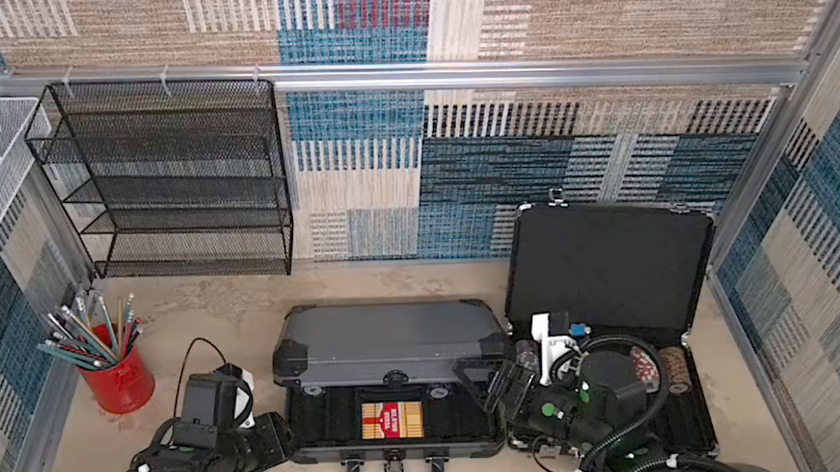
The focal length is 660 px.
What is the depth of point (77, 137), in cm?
100.7
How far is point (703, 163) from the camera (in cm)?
111.6
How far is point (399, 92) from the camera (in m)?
1.008
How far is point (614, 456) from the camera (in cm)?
70.0
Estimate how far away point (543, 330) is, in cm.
80.7
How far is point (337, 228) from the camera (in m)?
1.212
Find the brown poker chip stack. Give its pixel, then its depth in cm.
(676, 379), 101.3 cm
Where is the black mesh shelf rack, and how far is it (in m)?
(158, 178), 1.121 m
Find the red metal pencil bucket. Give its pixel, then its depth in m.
(126, 385), 0.979 m
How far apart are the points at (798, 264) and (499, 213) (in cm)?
48.0
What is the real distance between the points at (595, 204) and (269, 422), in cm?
72.2
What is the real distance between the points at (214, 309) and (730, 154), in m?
0.924
